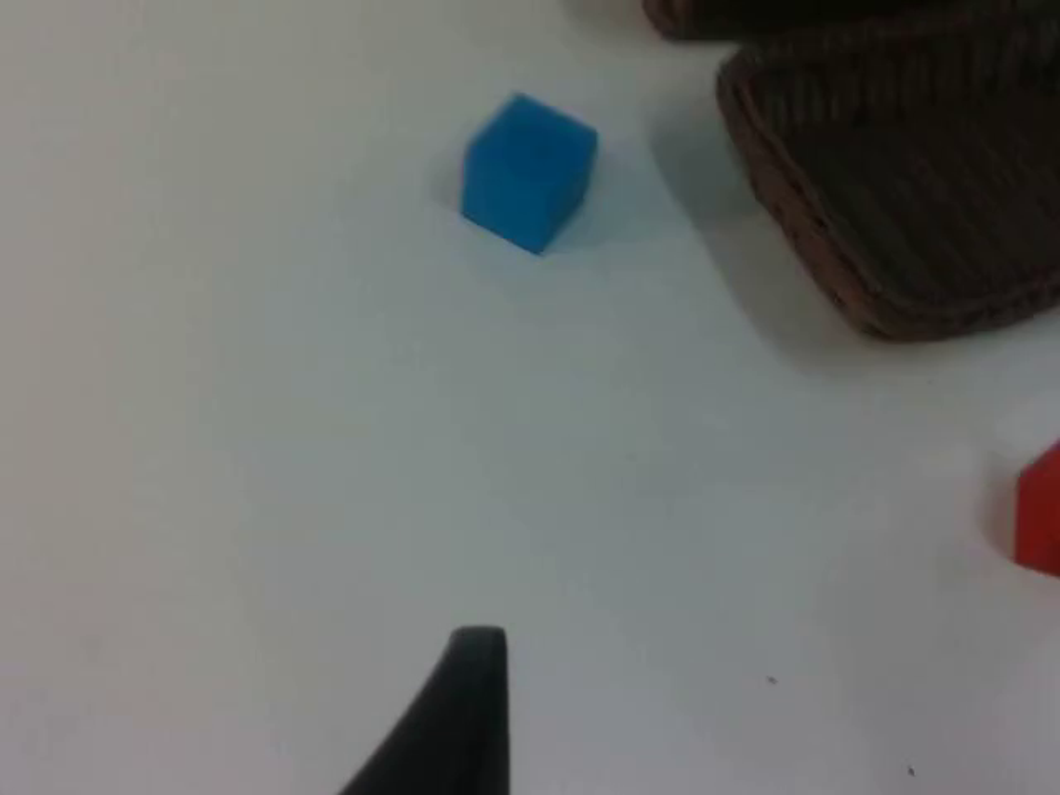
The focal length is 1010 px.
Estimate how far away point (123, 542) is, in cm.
41.6
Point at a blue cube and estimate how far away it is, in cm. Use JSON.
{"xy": [527, 164], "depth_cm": 48.5}
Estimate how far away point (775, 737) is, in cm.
40.8
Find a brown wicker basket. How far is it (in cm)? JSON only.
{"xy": [900, 141], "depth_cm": 57.1}
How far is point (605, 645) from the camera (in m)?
0.418
